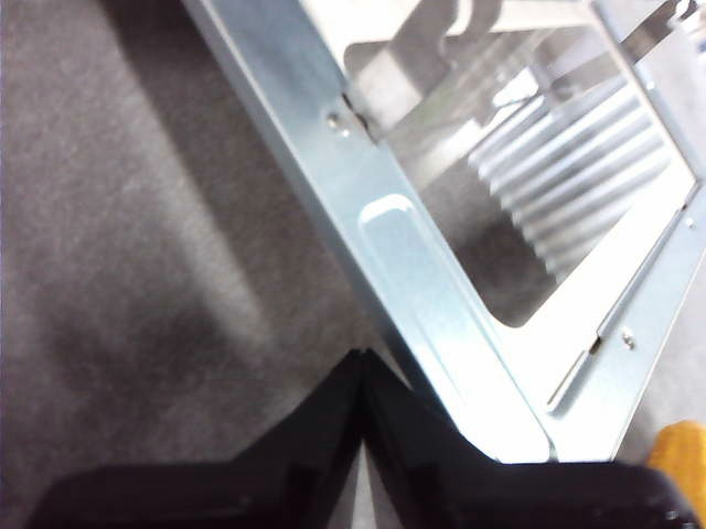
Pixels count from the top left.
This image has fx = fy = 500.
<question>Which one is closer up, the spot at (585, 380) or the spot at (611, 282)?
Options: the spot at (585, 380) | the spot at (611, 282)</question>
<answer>the spot at (585, 380)</answer>
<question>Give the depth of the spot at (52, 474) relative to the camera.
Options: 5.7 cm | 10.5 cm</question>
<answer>10.5 cm</answer>
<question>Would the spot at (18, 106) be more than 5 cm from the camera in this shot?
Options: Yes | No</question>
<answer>Yes</answer>
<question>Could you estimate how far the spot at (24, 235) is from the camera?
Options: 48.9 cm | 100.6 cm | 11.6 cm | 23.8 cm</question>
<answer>11.6 cm</answer>
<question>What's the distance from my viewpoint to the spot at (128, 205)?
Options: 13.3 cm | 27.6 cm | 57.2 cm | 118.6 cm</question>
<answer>13.3 cm</answer>
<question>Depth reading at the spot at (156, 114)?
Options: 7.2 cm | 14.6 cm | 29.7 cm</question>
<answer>14.6 cm</answer>
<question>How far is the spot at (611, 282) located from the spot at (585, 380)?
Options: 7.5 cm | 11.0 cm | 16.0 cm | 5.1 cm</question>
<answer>5.1 cm</answer>
